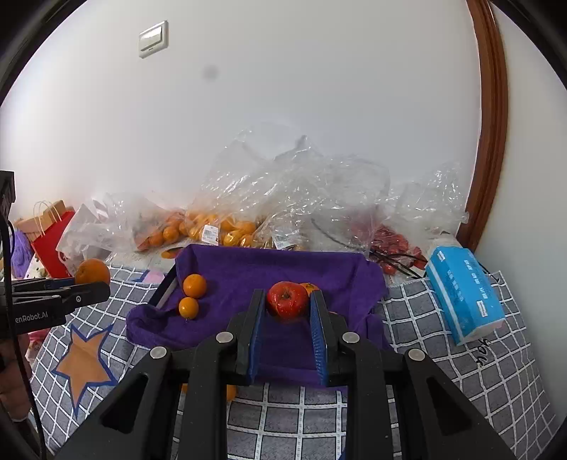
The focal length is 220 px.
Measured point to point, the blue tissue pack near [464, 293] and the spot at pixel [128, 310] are 53 cm apart.
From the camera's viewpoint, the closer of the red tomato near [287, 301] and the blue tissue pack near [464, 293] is the red tomato.
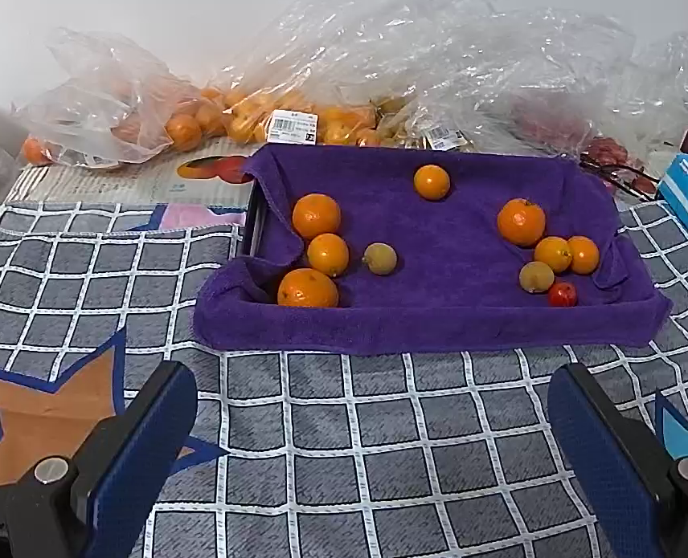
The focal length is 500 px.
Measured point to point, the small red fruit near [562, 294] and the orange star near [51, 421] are 38 cm apart.
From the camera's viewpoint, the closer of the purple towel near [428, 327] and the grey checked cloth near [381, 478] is the grey checked cloth.
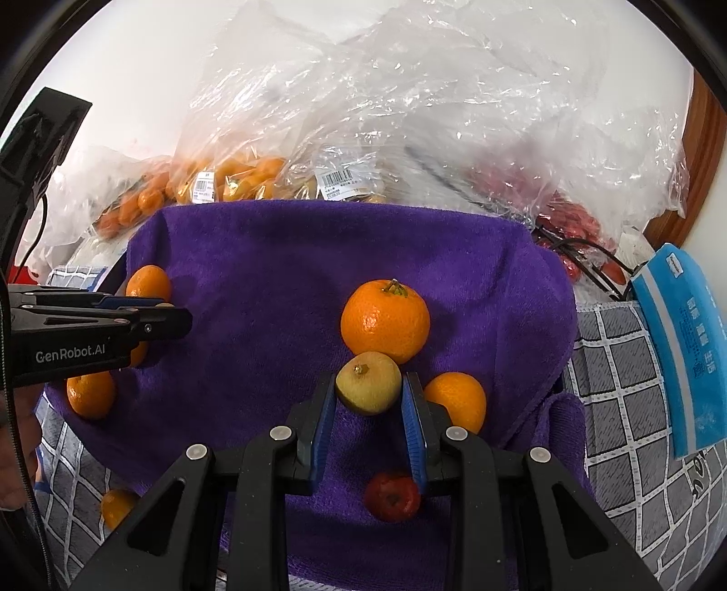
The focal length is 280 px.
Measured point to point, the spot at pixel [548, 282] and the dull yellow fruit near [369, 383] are 12 cm apart.
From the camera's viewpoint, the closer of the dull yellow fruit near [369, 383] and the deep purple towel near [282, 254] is the dull yellow fruit.
